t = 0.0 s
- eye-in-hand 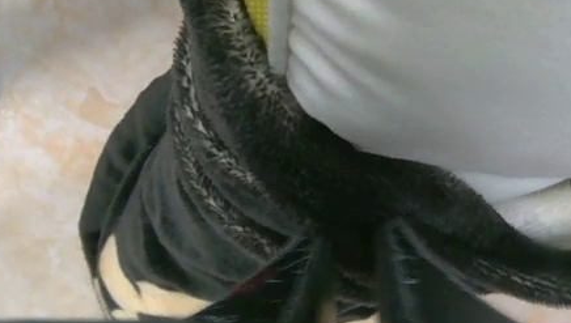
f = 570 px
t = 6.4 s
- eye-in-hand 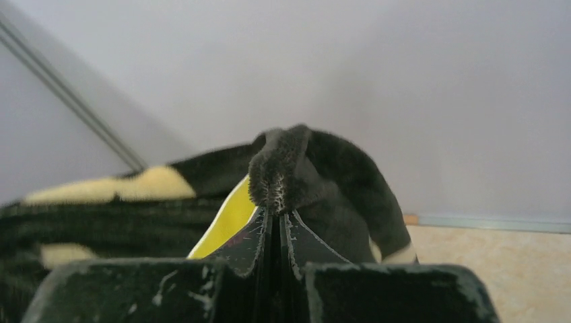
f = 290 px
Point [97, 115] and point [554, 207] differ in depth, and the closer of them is point [554, 207].
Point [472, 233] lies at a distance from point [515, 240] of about 8 cm.
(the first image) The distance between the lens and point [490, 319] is 7 cm.
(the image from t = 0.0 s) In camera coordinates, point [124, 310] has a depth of 35 cm.
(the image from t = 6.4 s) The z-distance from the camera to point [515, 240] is 62 cm.
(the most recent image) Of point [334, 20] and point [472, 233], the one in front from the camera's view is point [334, 20].
